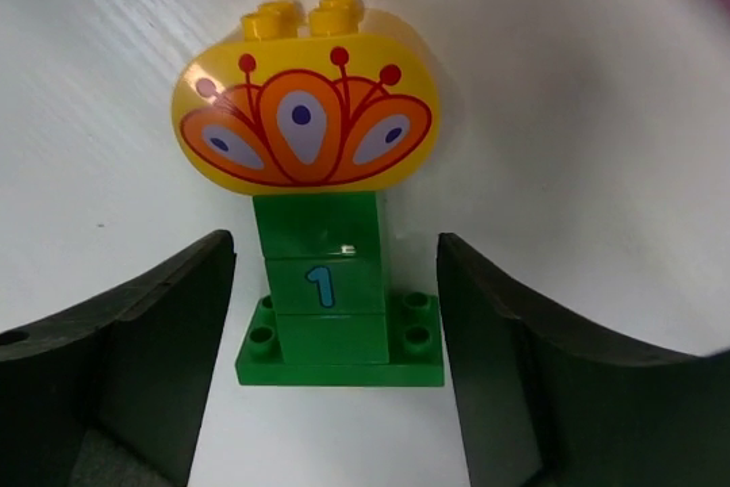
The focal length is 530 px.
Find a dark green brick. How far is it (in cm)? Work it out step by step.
Position in the image: (321, 287)
Endpoints: (271, 286), (386, 285)
Apparent span = sqrt((386 - 271)**2 + (286 - 285)**2) = 115 px
True span ~ 3.1 cm
Depth = focal length * true span / apparent span = 530 * 3.1 / 115 = 14.3 cm
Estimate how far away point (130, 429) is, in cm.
8.5
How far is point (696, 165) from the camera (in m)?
0.15
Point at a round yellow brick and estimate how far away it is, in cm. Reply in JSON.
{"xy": [304, 117], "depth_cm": 11.9}
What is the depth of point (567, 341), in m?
0.07
